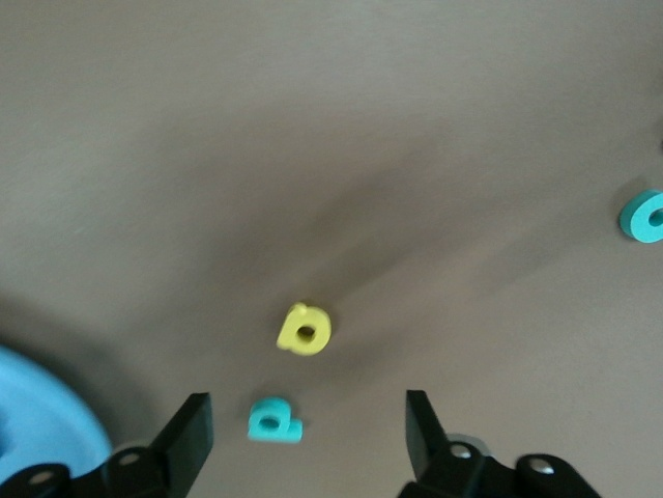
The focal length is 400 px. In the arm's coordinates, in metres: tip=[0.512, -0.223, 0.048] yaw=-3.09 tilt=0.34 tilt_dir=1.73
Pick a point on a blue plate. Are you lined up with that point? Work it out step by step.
Blue plate: pixel (49, 425)
Going straight down, the gripper lands at: (310, 333)
Offset right in the image ≈ -0.150 m
Offset up in the image ≈ -0.053 m
Image right, in the arm's axes = (cos(yaw), sin(yaw)) = (cos(-3.09), sin(-3.09)) = (-0.999, -0.052)
Image up, in the arm's axes = (-sin(yaw), cos(yaw)) = (0.052, -0.999)
Move = offset right * image right + offset up * image up = -0.150 * (-0.999, -0.052) + (-0.053) * (0.052, -0.999) = (0.147, 0.061) m
New position = tip + move = (0.512, -0.223) + (0.147, 0.061) = (0.659, -0.162) m
Length of the move = sqrt(0.147^2 + 0.061^2) = 0.159 m
Lined up (within 0.02 m)? 0.159 >= 0.02, so no
